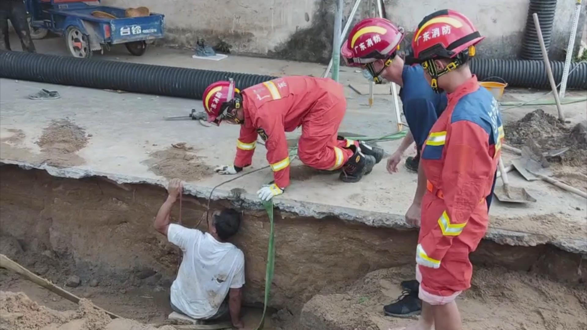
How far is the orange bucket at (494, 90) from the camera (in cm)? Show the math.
Edge pixels: (480, 84), (507, 84)
Physical size ~ 23.3 cm
Size in the image = 507 - 480 = 27 px
Focal length ~ 550 px
Depth = focal length * physical size / size in the image = 550 * 23.3 / 27 = 474.6 cm
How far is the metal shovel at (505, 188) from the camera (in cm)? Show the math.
Edge pixels: (499, 157), (535, 201)
Physical size ~ 39.2 cm
Size in the image = sqrt((535 - 499)**2 + (201 - 157)**2) = 57 px
Depth = focal length * physical size / size in the image = 550 * 39.2 / 57 = 378.2 cm
